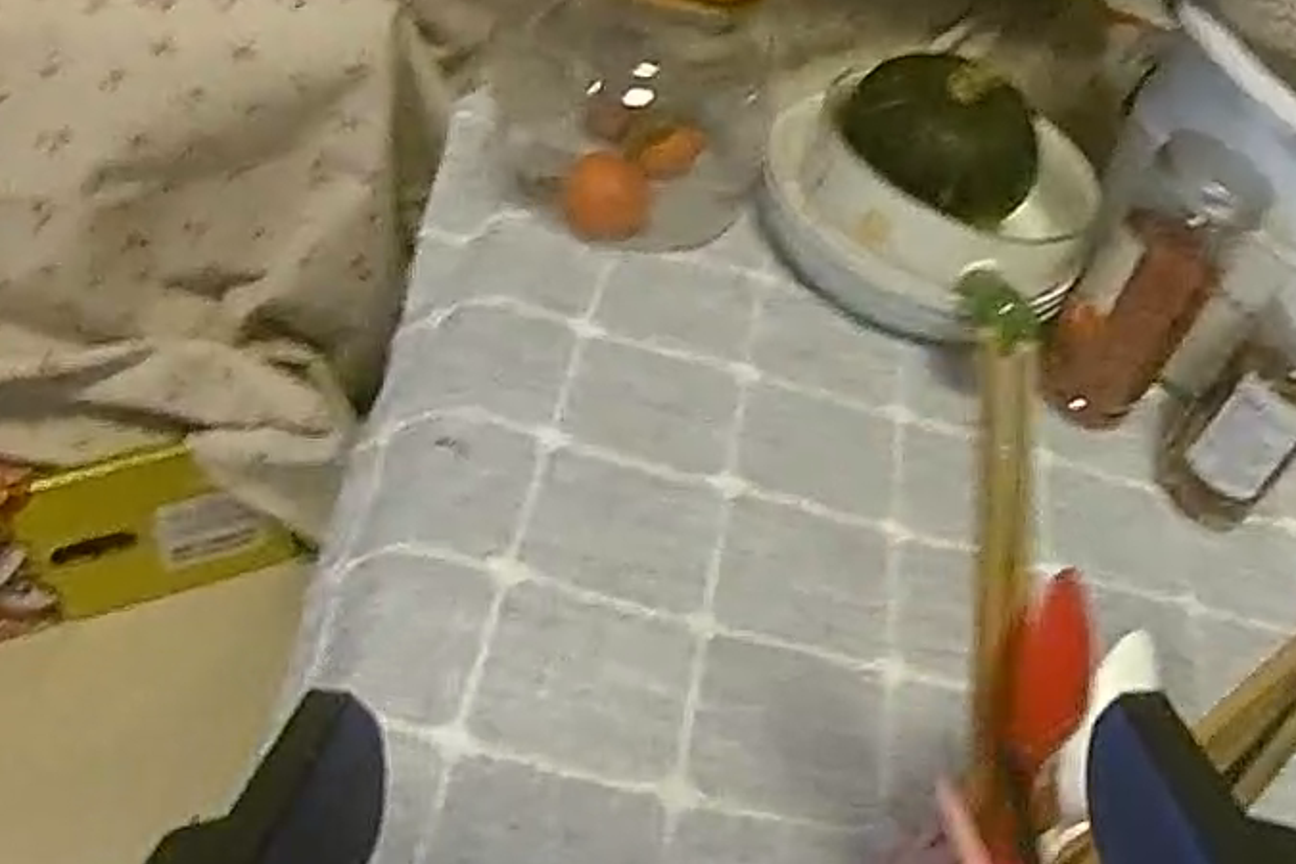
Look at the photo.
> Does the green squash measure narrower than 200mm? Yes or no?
yes
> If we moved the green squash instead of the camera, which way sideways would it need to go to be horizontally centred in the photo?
left
